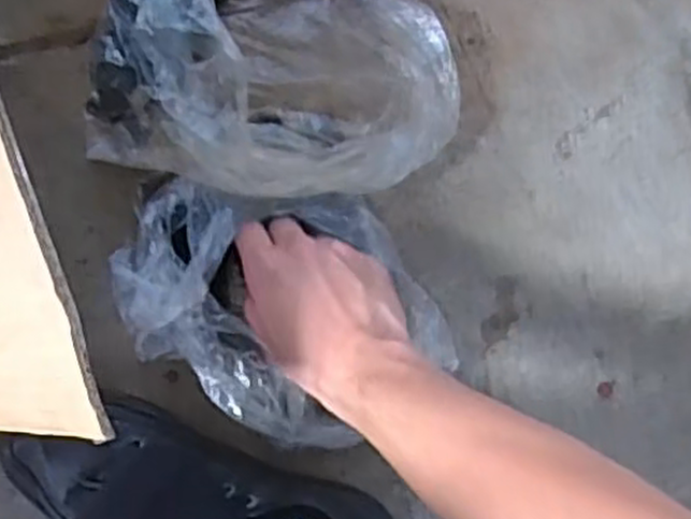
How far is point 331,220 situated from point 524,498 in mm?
277

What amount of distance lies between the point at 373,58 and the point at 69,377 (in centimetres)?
31.5

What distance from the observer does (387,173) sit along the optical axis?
53.4cm

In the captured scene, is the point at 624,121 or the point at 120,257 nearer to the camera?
the point at 120,257

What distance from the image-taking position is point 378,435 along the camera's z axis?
384mm

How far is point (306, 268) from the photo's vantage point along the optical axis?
0.464 meters

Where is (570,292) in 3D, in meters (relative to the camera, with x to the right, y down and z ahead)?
(0.154, 0.023, 0.596)

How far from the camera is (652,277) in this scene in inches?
23.60

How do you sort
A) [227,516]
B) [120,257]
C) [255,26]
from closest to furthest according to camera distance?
[227,516]
[120,257]
[255,26]

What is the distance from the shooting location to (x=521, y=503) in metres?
0.296

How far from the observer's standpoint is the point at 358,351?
1.384 ft

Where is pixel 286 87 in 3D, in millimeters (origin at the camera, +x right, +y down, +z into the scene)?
(-40, -115, 570)

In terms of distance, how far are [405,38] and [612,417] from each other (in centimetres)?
29.5

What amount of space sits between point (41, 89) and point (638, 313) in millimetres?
434

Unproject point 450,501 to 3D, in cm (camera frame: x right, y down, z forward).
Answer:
(4.0, 9.3, 33.1)

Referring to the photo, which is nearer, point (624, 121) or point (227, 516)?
point (227, 516)

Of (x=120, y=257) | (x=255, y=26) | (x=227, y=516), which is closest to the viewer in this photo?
(x=227, y=516)

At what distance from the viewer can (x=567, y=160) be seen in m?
0.588

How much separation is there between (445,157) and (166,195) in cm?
19.1

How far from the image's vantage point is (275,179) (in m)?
0.511

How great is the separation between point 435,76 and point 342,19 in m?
0.074

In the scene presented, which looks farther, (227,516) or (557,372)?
(557,372)

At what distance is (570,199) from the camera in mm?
591
